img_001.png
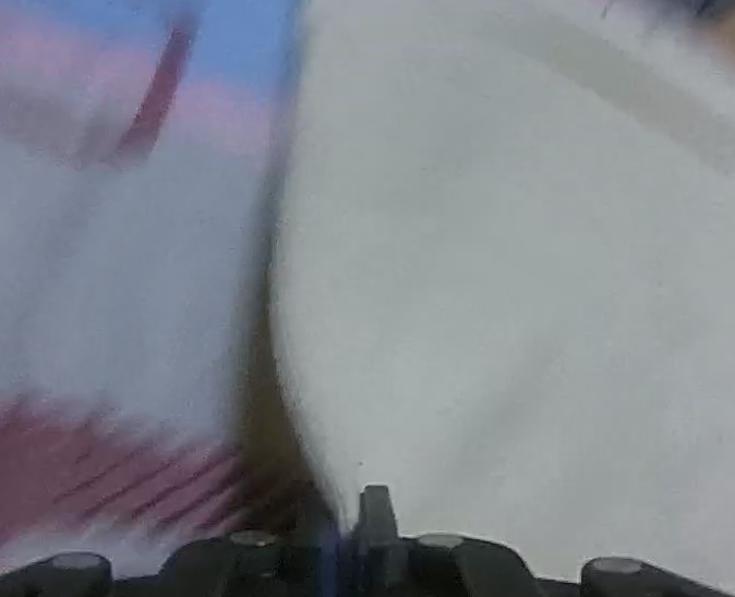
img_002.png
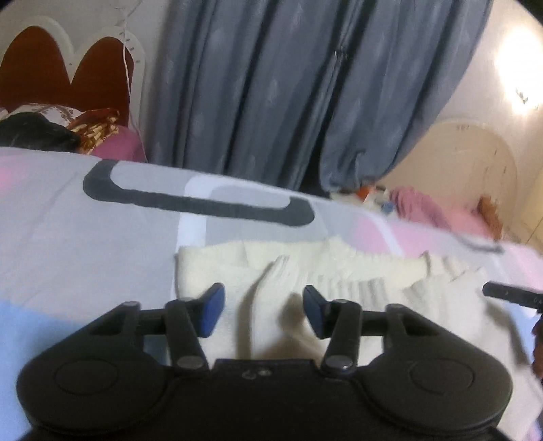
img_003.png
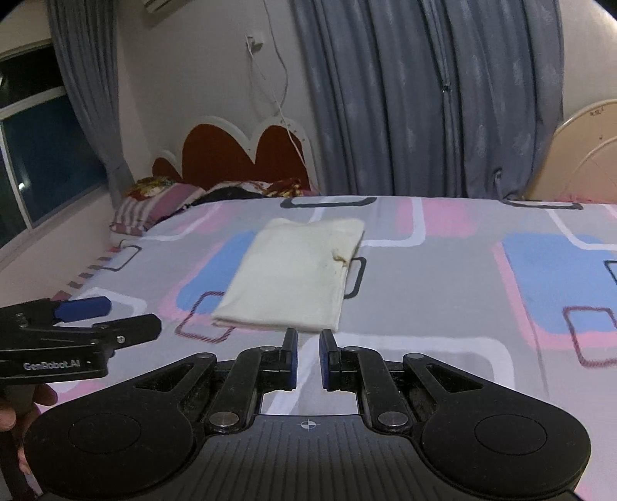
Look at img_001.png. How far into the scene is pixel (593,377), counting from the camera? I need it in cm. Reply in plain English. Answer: I'd estimate 26.7 cm.
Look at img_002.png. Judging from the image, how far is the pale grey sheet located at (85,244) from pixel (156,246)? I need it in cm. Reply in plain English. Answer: Approximately 5.7 cm.
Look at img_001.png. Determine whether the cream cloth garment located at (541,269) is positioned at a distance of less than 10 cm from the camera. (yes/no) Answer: No.
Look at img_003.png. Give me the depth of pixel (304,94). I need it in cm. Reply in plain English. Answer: Maybe 140.9 cm.
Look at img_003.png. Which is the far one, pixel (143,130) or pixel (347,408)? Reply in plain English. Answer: Looks like pixel (143,130).
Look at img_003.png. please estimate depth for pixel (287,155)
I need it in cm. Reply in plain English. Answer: Estimated at 159.2 cm.
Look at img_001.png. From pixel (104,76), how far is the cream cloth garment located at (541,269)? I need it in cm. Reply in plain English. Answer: That's roughly 16.6 cm.
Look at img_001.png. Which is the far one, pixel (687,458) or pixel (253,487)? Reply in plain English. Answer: Pixel (687,458), by depth.
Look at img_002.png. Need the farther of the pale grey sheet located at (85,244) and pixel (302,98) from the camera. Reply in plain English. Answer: Pixel (302,98) is more distant.
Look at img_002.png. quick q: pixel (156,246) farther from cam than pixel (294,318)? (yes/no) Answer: Yes.
